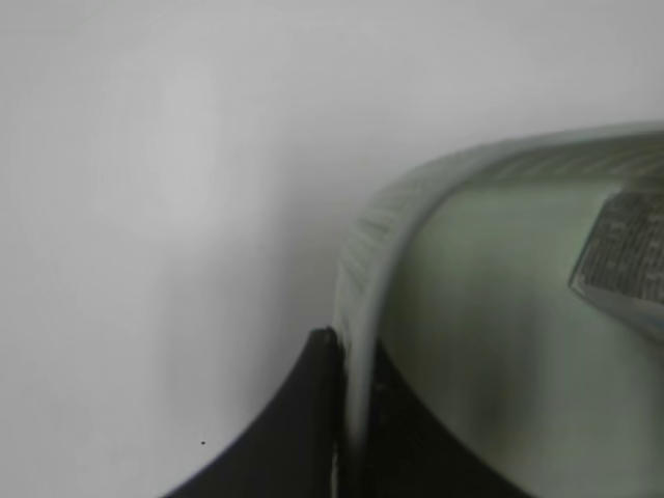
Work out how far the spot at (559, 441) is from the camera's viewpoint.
roughly 20.7 centimeters
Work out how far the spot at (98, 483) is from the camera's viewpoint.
roughly 23.8 centimeters
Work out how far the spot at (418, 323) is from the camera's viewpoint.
roughly 19.7 centimeters
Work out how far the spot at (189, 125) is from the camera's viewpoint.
roughly 22.3 centimeters
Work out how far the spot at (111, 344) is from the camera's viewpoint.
roughly 23.1 centimeters
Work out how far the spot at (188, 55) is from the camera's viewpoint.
roughly 21.9 centimeters
